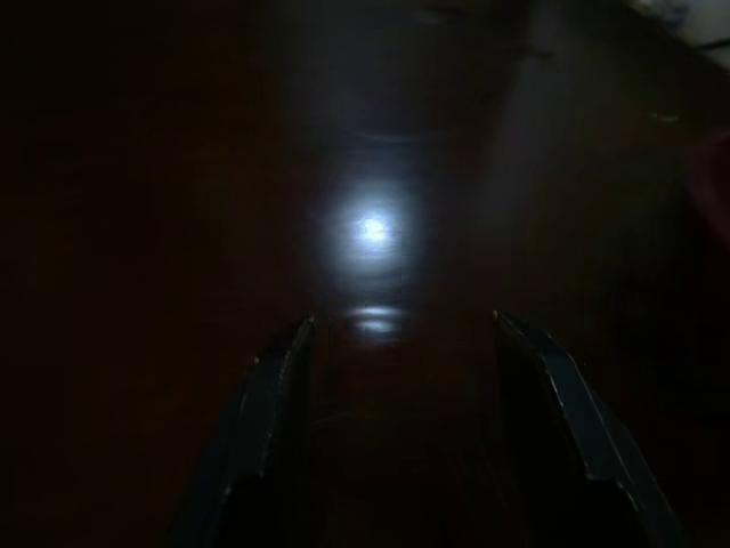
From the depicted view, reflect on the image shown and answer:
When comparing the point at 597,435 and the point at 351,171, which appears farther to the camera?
the point at 351,171

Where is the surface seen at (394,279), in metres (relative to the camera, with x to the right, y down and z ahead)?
(0.010, 0.002, 0.180)

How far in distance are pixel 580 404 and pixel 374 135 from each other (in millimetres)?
196

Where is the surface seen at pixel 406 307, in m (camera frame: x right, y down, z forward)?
(0.014, 0.013, 0.171)

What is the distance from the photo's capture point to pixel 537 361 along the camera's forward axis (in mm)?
83

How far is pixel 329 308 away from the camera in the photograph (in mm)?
168

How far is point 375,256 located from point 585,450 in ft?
0.421

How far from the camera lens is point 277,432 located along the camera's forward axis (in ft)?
0.233

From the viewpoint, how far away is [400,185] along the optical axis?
218 mm

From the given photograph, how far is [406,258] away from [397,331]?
1.45 inches

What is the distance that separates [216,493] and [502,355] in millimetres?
65

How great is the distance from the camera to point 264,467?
65mm

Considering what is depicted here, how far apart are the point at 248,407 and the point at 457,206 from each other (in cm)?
15.9

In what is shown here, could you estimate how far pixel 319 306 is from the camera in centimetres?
16.8

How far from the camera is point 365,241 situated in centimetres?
19.3

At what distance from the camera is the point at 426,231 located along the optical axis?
0.200m

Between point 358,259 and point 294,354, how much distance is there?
10.6 cm

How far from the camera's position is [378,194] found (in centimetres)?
21.2

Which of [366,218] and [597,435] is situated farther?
[366,218]

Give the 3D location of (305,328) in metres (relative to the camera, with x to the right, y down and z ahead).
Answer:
(-0.013, 0.011, 0.096)
